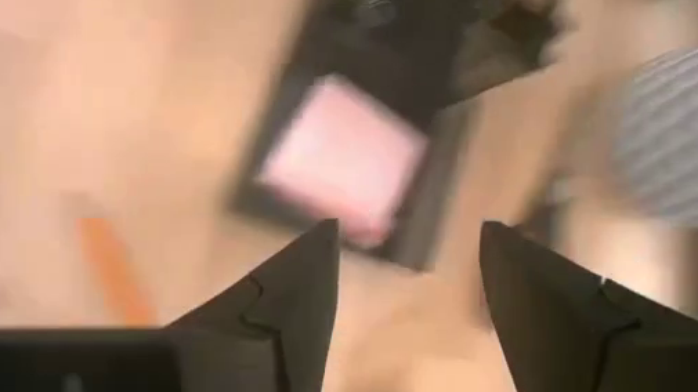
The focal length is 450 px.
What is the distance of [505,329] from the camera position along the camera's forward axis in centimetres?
9.1

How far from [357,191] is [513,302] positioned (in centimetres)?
18.9

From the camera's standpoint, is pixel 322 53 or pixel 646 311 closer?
pixel 646 311

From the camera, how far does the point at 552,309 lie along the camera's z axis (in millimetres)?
72

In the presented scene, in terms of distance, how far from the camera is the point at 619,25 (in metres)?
0.340

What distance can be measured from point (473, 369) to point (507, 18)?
0.792 feet

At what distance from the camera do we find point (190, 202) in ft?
0.804

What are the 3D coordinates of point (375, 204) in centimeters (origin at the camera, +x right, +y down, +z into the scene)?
(1.6, 0.5, 27.5)

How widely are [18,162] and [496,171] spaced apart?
0.274 meters

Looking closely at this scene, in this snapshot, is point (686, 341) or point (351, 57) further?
point (351, 57)

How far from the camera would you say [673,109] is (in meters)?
0.277

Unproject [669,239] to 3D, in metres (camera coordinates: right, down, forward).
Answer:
(0.256, 0.035, 0.346)

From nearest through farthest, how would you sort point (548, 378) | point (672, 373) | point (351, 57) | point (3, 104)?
point (672, 373) → point (548, 378) → point (3, 104) → point (351, 57)

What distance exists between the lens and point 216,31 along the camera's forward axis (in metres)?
0.252

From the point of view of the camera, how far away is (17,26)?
22.4cm

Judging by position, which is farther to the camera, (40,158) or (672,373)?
(40,158)

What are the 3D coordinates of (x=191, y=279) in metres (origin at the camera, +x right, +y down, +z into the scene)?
(-0.084, 0.044, 0.244)

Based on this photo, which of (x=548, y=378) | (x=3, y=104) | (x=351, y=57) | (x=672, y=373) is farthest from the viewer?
(x=351, y=57)

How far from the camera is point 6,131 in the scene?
0.222 m

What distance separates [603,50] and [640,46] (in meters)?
0.041

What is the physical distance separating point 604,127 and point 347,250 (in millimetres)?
223

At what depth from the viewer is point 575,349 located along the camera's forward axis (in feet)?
0.216

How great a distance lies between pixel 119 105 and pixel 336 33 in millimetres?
129
